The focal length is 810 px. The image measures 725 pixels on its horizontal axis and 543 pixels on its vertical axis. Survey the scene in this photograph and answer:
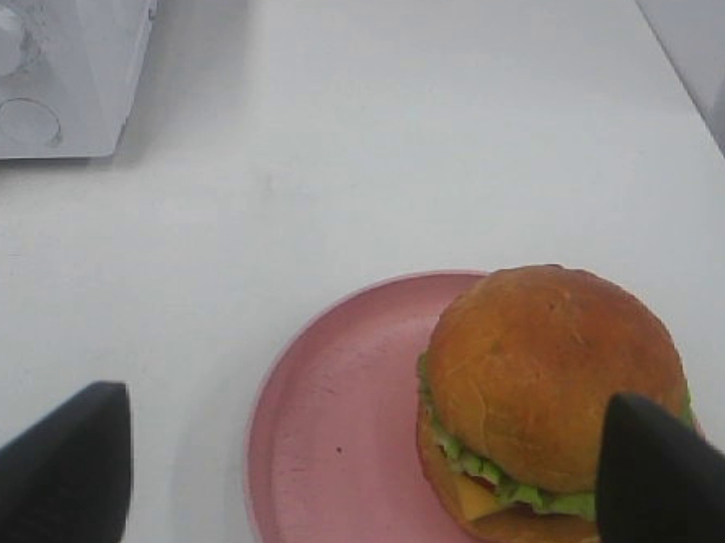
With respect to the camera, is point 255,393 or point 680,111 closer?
point 255,393

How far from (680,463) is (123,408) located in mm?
72

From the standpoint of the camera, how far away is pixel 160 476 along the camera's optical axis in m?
0.39

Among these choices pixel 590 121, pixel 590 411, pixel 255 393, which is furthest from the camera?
pixel 590 121

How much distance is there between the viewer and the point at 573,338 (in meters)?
0.31

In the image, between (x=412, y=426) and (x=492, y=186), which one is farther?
(x=492, y=186)

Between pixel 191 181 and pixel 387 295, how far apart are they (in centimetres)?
16.8

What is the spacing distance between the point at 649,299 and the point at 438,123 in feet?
0.62

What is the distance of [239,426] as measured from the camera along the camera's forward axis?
40.5cm

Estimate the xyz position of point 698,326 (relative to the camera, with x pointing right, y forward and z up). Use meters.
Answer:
(0.183, 0.447, -0.030)

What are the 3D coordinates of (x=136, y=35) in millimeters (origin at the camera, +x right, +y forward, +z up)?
(-155, 557, 162)

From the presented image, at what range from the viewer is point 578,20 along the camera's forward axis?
648 mm

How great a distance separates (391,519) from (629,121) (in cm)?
33.9

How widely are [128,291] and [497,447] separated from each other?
0.794 feet

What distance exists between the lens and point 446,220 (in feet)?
1.63

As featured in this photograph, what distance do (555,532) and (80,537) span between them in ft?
0.90

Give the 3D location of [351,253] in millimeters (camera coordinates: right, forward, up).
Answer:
(-6, 479, 11)

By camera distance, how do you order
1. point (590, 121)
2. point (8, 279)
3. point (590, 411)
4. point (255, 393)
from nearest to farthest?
point (590, 411) < point (255, 393) < point (8, 279) < point (590, 121)

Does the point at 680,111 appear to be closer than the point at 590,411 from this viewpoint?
No

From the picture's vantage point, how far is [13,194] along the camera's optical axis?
0.51m

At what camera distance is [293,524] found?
36.3 cm

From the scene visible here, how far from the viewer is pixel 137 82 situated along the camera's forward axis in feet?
1.82

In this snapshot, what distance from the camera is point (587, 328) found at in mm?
312
